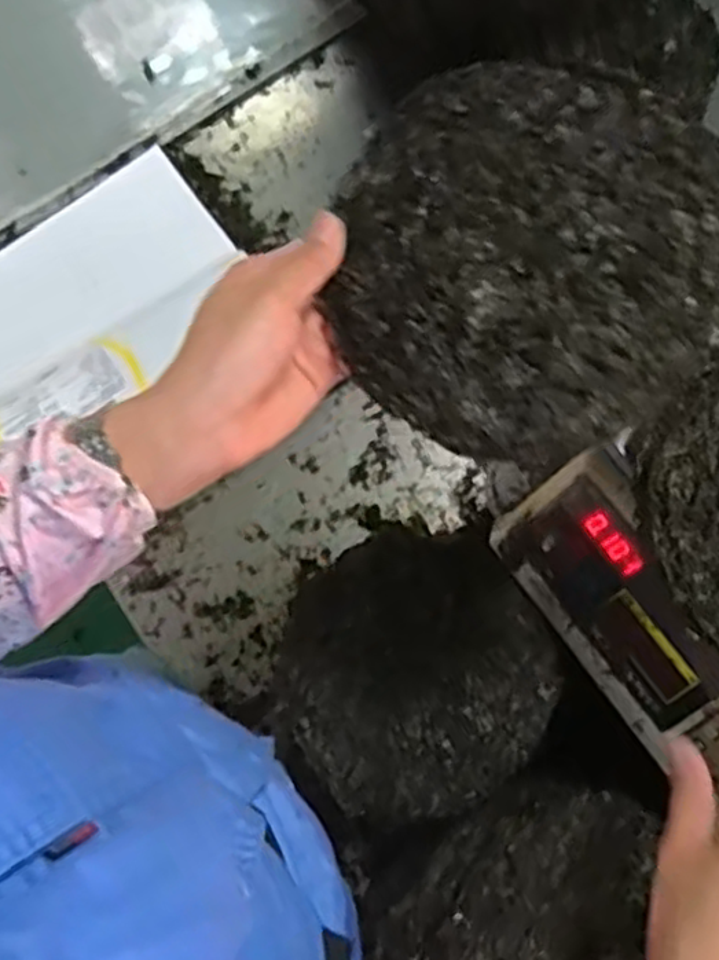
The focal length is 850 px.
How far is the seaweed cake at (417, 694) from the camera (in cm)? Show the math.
Opposite edges: (334, 561), (497, 786)
Real size ≈ 20.5 cm
Apparent size = √((497 − 334)² + (786 − 561)²) = 278 px
Distance = focal length × real size / apparent size = 850 × 20.5 / 278 = 62.7 cm
